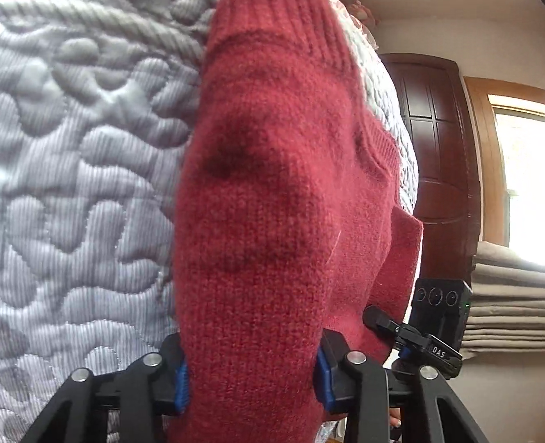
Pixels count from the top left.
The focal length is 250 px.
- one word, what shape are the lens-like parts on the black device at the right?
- round
- What is the distance between the camera and the dark wooden door located at (433, 139)? I need it in centimetres. Reply in plain English.
- It's about 105.5 cm away.
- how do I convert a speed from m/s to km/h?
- Multiply the m/s value by 3.6 to get km/h.
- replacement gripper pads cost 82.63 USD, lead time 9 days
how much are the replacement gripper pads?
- 82.63 USD
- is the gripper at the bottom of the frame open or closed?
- open, fingers apart
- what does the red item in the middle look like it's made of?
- soft knit fabric
